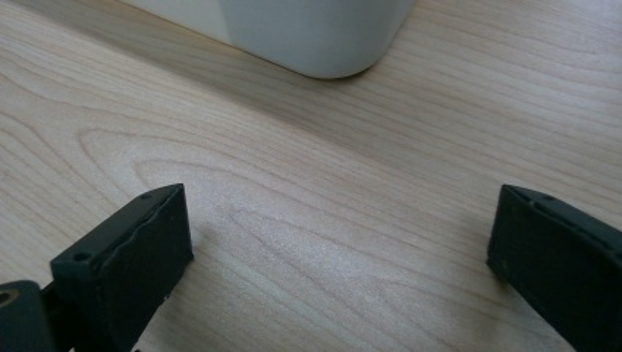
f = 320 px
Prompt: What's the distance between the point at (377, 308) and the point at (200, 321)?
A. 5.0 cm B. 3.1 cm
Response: A

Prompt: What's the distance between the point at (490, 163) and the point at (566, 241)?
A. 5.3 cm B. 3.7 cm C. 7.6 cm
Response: A

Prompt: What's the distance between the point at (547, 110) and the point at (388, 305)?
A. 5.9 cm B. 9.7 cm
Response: B

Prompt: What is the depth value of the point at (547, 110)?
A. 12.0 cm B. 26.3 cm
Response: A

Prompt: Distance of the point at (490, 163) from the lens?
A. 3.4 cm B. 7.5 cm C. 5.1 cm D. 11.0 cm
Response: D

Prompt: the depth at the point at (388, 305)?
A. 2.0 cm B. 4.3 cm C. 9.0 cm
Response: C

